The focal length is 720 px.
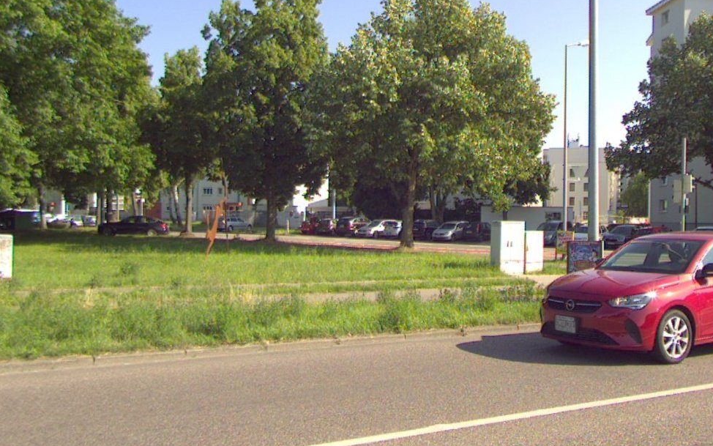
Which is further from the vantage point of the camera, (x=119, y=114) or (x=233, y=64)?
(x=119, y=114)

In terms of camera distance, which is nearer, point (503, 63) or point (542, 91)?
point (503, 63)

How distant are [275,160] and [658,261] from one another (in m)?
30.5

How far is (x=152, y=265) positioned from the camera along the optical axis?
20.0 m

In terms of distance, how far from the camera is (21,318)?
9.08m

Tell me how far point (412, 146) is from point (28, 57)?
21.3 meters

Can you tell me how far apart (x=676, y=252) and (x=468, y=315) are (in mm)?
3173

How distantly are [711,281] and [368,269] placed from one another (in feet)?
40.6

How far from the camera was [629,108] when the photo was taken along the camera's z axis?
58219mm

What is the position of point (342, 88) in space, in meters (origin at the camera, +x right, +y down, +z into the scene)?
(-0.54, -5.33, 29.64)

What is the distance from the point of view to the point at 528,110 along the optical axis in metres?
33.0

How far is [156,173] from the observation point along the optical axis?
5230 centimetres

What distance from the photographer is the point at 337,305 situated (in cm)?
1121

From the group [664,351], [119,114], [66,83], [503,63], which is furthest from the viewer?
[119,114]

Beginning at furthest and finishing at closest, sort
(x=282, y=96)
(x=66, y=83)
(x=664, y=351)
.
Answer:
(x=282, y=96) > (x=66, y=83) > (x=664, y=351)

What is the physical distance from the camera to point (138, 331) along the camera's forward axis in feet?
28.9

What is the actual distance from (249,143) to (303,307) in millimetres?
27053

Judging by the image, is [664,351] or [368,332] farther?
[368,332]

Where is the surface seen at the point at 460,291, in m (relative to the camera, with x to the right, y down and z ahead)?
(1.87, 1.17, 12.92)

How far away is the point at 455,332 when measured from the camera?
1001 centimetres

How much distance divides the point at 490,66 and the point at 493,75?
420 cm

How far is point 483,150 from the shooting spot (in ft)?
93.2

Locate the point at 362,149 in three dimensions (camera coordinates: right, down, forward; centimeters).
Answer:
(31, -331, 3392)
